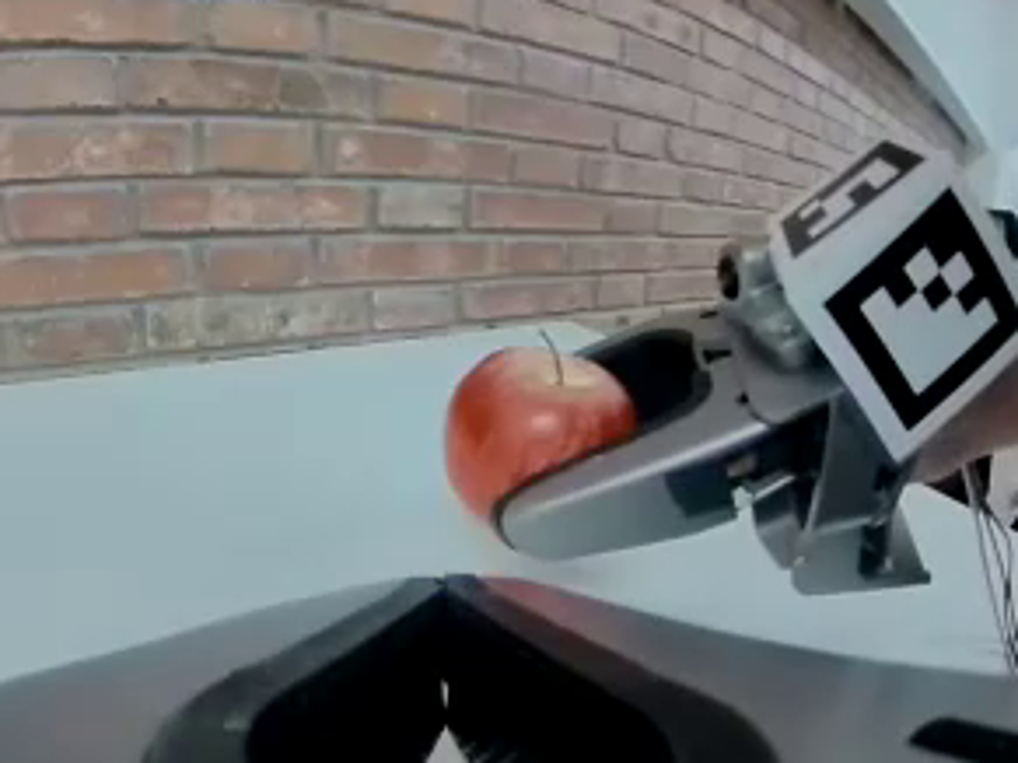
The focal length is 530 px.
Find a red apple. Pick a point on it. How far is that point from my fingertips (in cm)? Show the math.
Where the fingertips would meet: at (481, 582), depth ~ 11.0 cm
Red apple: at (529, 411), depth ~ 18.6 cm
Ahead = object depth - fingertip depth = 18.6 - 11.0 = 7.6 cm
Right of the fingertips ~ 2.2 cm
Down from the fingertips ~ -2.8 cm
Total distance = sqrt(ahead**2 + right**2 + down**2) = sqrt(7.6**2 + 2.2**2 + (-2.8)**2) = 8.4 cm
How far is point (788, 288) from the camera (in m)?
0.134
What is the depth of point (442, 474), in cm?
38.7
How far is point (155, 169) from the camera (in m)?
0.450
